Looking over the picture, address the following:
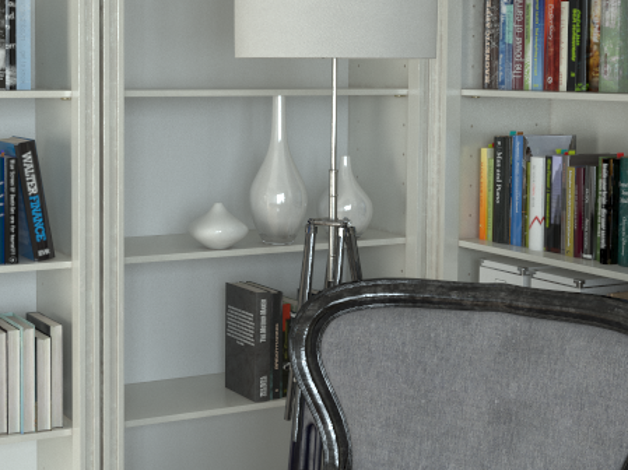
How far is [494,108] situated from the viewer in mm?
3455

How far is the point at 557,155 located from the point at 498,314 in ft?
2.85

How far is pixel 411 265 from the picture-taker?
3.43 meters

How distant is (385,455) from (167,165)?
1259 mm

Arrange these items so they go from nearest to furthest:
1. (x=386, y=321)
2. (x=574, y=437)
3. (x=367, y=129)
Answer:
1. (x=574, y=437)
2. (x=386, y=321)
3. (x=367, y=129)

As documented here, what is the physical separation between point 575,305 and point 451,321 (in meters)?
0.24

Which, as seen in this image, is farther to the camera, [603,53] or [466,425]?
[603,53]

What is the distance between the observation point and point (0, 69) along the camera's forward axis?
2835mm

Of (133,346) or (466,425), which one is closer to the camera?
(466,425)

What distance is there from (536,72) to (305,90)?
592 millimetres

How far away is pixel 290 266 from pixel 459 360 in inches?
49.7

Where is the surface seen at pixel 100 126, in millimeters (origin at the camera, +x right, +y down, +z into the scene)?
(-508, -257, 2910)

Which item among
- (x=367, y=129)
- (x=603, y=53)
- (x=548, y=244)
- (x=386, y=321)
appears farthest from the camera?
(x=367, y=129)

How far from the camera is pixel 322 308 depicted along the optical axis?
252cm

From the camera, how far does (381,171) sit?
3.57 metres

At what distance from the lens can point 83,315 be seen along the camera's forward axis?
2922 millimetres

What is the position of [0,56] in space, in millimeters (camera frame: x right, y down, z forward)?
(-731, -415, 2831)

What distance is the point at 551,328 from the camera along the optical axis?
241cm

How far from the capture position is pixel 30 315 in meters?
3.07

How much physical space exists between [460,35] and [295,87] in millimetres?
490

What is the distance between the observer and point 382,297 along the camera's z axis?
2.53 metres

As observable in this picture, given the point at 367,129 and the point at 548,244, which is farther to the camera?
the point at 367,129

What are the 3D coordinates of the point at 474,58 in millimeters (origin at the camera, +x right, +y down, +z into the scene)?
(436, -483, 3401)
